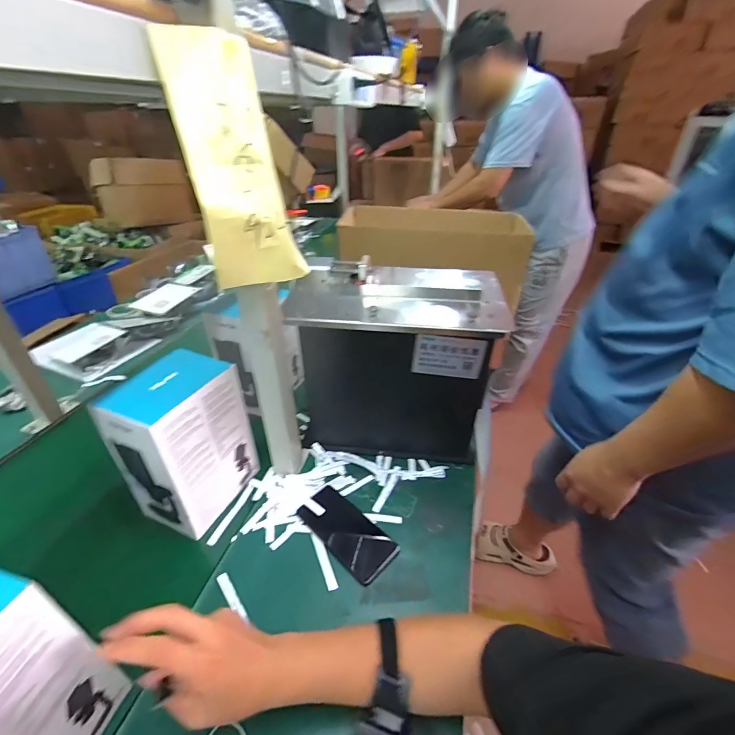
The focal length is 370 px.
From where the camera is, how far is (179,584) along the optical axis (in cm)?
60.2

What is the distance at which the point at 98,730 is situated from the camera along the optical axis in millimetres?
388

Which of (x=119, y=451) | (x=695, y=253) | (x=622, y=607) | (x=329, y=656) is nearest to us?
(x=329, y=656)

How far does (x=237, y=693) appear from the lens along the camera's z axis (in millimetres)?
342

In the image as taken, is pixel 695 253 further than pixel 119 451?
No

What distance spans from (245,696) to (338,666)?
8.8 cm

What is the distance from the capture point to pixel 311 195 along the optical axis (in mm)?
2308

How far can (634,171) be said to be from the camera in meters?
0.815

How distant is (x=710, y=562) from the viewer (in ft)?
4.398

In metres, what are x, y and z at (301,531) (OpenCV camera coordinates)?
(-0.102, 0.254, 0.579)

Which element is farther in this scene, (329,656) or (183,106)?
(329,656)

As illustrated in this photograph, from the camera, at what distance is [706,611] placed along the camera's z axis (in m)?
1.293

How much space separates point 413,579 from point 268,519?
0.786 ft

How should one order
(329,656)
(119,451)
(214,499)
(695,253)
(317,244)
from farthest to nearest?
(317,244)
(214,499)
(119,451)
(695,253)
(329,656)

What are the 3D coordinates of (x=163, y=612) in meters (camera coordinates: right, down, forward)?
(-0.192, 0.230, 0.352)

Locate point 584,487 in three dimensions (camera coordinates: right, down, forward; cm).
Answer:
(34.0, 18.8, 58.6)

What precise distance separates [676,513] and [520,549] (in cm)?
87.6

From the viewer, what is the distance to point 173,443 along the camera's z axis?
48.5 cm

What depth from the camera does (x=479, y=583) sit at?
1214 mm

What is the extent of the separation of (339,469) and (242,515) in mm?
177

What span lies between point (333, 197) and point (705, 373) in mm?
2224

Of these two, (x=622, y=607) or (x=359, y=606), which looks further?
(x=622, y=607)

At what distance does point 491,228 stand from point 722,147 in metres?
0.754
